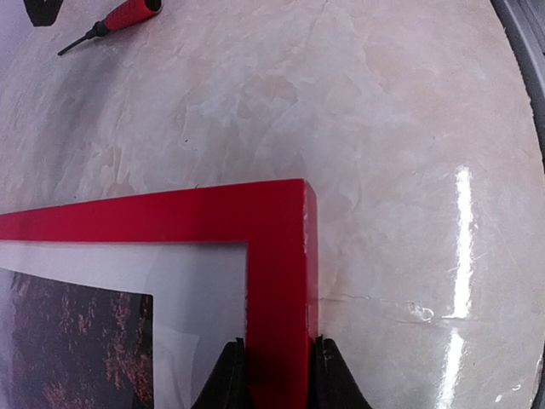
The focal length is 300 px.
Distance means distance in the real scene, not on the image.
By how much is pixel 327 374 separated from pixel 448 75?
129mm

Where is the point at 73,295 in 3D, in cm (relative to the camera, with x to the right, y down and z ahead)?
(-10.3, 4.7, 12.8)

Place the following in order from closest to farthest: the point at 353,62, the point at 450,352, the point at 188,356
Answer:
the point at 450,352 → the point at 188,356 → the point at 353,62

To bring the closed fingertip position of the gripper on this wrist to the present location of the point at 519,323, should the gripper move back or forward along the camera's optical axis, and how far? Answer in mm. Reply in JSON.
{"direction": "back", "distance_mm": 17}

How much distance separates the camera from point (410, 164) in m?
0.107

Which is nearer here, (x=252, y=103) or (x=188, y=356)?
(x=188, y=356)

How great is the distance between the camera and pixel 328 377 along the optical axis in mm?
68

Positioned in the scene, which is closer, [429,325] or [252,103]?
[429,325]

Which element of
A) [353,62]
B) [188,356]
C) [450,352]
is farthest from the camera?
[353,62]

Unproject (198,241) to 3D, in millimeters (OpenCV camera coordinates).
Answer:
(-27, 13, 105)

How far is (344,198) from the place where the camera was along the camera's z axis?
11.2 cm

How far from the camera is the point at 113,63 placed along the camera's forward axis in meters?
0.196

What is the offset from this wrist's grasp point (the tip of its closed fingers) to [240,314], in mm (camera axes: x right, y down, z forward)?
(-13, -12, 8)

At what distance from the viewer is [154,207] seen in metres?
0.116

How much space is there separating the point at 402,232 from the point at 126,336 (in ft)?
0.399

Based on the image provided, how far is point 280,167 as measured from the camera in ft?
0.406

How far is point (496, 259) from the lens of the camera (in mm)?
87

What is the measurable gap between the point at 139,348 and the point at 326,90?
14.0 centimetres

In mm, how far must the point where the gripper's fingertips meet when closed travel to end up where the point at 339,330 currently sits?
23

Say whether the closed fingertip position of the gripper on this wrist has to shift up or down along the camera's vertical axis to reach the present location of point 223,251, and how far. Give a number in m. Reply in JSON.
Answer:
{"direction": "up", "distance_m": 0.033}

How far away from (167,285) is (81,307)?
0.058 metres

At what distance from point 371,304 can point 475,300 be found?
3.9 centimetres

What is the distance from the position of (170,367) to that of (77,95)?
0.723ft

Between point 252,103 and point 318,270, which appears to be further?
point 252,103

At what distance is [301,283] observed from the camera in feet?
0.292

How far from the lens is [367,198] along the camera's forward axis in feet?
0.358

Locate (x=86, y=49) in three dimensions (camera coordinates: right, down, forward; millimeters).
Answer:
(-183, -152, 228)
